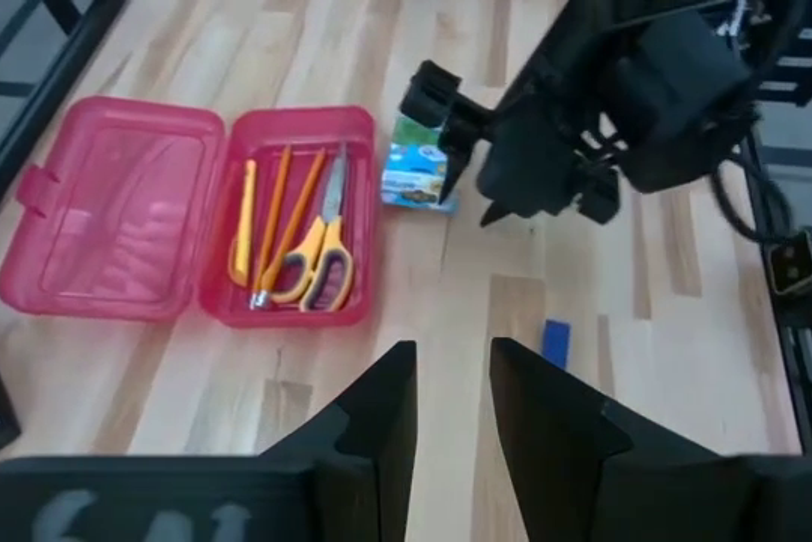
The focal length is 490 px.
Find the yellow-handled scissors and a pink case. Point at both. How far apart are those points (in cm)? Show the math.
Yellow-handled scissors: pixel (319, 253), depth ~ 43.4 cm
Pink case: pixel (128, 197), depth ~ 43.6 cm
Gap across the image ~ 18.1 cm
Depth gap = 43.6 - 43.4 = 0.2 cm
Total distance = sqrt(gap across the image**2 + depth gap**2) = sqrt(18.1**2 + 0.2**2) = 18.1 cm
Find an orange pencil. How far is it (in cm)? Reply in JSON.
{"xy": [269, 277], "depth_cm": 41.9}
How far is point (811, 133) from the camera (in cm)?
154.3
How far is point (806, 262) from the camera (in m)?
0.365
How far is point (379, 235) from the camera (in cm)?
44.8
